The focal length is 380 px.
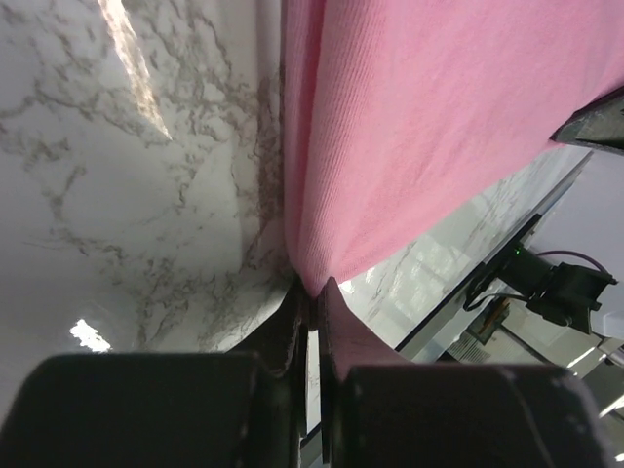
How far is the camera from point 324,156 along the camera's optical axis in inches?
3.80

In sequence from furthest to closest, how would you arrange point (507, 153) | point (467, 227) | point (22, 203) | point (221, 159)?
1. point (467, 227)
2. point (507, 153)
3. point (221, 159)
4. point (22, 203)

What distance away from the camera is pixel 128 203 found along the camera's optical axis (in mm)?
75

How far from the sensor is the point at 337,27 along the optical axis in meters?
0.078

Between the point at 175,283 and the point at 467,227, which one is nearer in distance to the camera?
the point at 175,283

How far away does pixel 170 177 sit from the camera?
78 mm

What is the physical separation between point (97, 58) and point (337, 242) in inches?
3.38

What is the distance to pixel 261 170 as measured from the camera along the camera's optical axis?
0.096 metres

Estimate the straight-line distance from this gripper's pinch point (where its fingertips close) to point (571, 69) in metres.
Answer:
0.166

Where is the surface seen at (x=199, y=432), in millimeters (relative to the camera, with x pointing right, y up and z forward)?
(-9, -15, 29)

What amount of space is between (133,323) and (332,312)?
51 millimetres

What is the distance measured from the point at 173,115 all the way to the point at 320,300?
0.221 feet

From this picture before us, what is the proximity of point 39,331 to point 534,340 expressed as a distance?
4.799 meters

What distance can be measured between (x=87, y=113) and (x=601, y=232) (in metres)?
0.948

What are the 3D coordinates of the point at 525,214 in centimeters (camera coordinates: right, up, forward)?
(29.3, 3.0, 53.6)

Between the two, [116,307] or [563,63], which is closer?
[116,307]

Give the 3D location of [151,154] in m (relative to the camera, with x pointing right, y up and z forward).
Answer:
(-0.031, 0.015, 0.072)

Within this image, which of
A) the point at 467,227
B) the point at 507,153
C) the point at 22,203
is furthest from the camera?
the point at 467,227

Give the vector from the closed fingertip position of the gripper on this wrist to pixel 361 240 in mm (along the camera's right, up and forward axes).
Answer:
(19, 17, 3)

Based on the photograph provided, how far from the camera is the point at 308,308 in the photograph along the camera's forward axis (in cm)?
10.7

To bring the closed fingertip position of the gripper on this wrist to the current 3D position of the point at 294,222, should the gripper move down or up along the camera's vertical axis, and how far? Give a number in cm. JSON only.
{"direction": "up", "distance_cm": 2.2}

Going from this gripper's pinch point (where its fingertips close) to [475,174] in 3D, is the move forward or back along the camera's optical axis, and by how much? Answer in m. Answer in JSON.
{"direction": "forward", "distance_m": 0.052}

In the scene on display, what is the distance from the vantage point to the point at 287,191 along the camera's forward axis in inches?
4.15

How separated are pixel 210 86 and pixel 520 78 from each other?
0.473ft

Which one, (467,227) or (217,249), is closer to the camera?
(217,249)

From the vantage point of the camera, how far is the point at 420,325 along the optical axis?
18.60 inches

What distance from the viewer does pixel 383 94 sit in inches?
3.78
